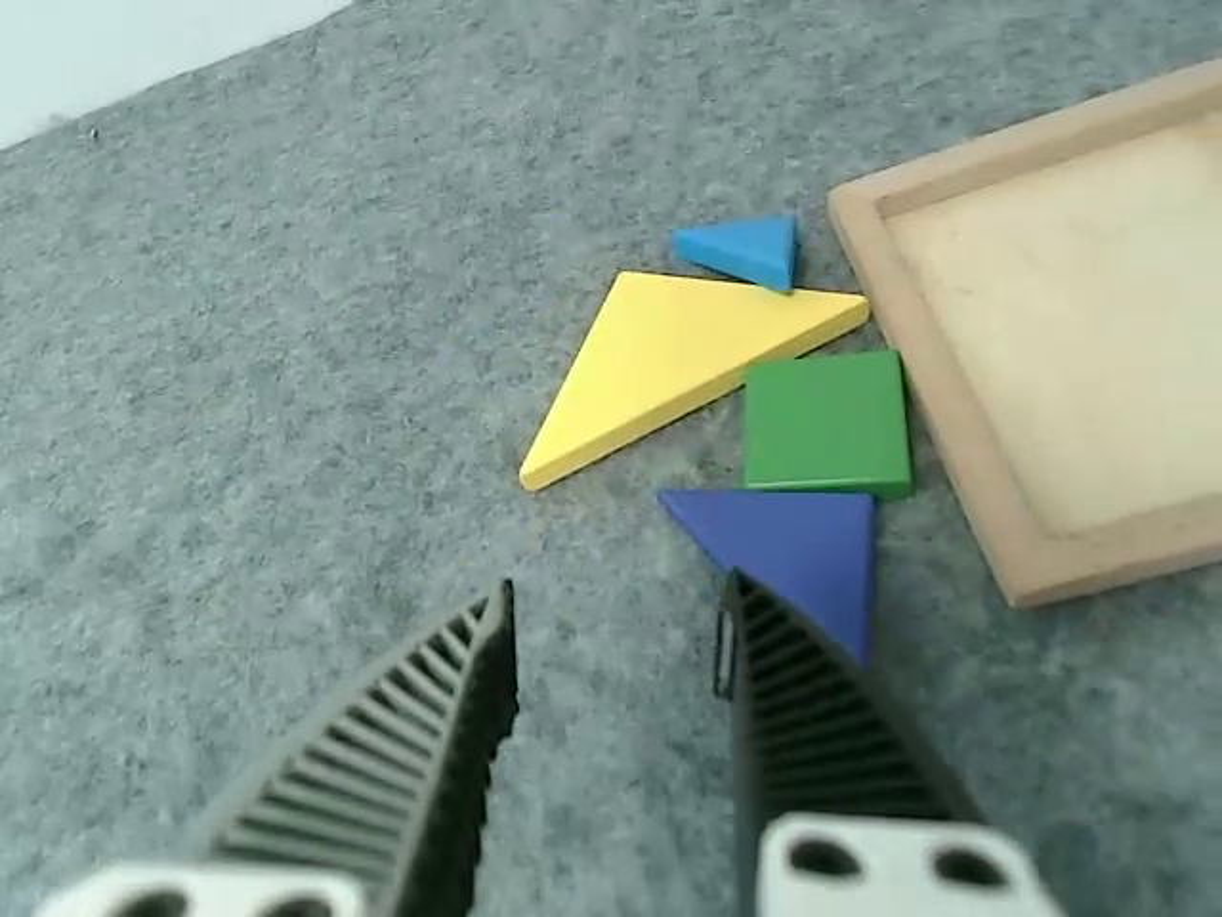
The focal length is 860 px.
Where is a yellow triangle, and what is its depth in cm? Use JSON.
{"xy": [669, 352], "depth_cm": 20.7}
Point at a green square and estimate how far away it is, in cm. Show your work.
Position in the image: (827, 419)
Endpoints: (743, 424), (907, 424)
Size in pixels = 907 - 743 = 164 px
Real size: about 3.4 cm
Distance from the camera = focal length * real size / size in pixels = 860 * 3.4 / 164 = 17.8 cm
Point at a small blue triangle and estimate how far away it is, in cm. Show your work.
Position in the image: (741, 247)
Endpoints: (674, 254), (797, 254)
Size in pixels = 797 - 674 = 123 px
Real size: about 3.2 cm
Distance from the camera = focal length * real size / size in pixels = 860 * 3.2 / 123 = 22.4 cm
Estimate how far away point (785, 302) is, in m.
0.205
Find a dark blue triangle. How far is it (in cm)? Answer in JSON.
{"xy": [793, 556], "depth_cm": 16.6}
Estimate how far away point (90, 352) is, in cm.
28.2
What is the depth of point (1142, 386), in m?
0.172
